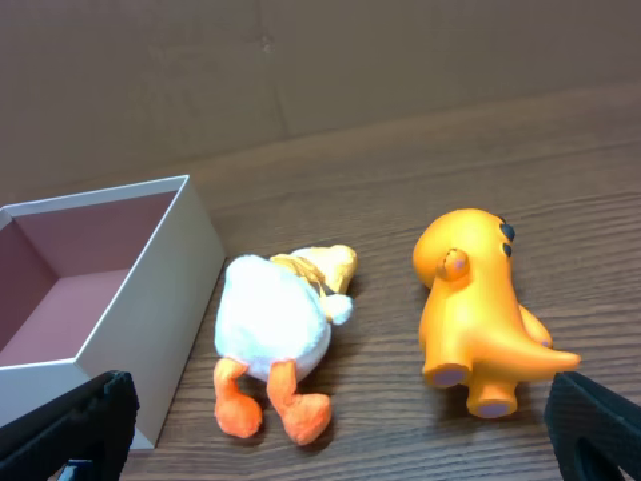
If the image were wrongly displayed as its mirror image, which way would one look from the orange toy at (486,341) to find the duck plush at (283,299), left or right?
(a) right
(b) left
-> a
From the camera's point of view, which way should the gripper move to reach the orange toy, left or right?
(a) right
(b) left
-> a
